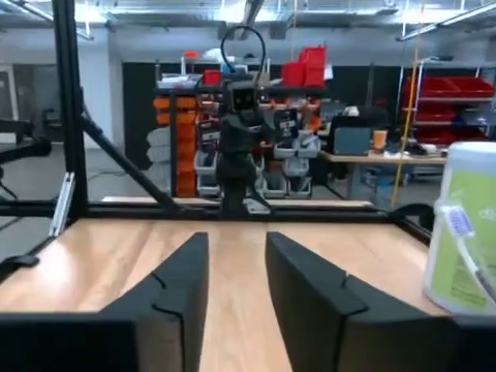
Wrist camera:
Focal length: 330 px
Q: The toothbrush sideways from the fingers: how far? Measure in inches.
A: right by 9.2in
Q: Along the direction of approach, how far does the toothbrush lie ahead of the tips? Measure in inches.
A: about 7.5in
